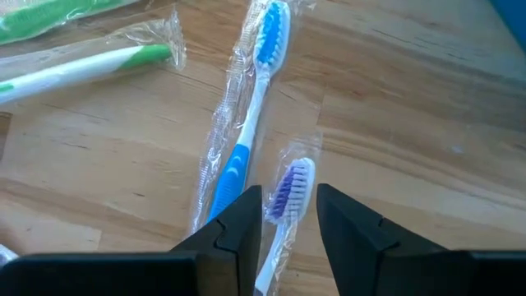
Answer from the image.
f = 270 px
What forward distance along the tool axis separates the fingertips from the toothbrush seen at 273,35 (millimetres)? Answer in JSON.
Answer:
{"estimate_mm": 28}
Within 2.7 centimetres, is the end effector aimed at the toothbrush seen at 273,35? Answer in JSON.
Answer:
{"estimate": false}
